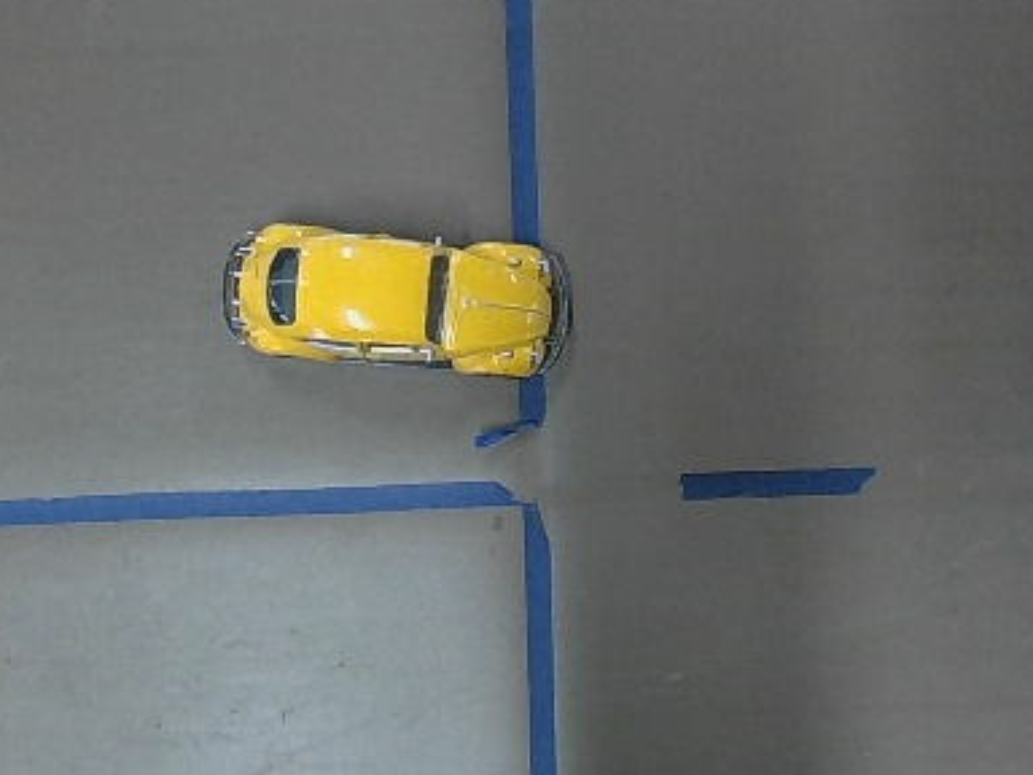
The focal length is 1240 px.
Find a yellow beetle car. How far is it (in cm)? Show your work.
Pixel: (310, 291)
Opposite edges: (223, 283), (569, 315)
Apparent span = sqrt((569 - 223)^2 + (315 - 283)^2) = 347 px
True span ≈ 12.9 cm
Depth = focal length * true span / apparent span = 1240 * 12.9 / 347 = 46.1 cm
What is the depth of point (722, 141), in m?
0.471
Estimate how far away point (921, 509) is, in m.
0.482
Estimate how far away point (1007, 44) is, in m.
0.466
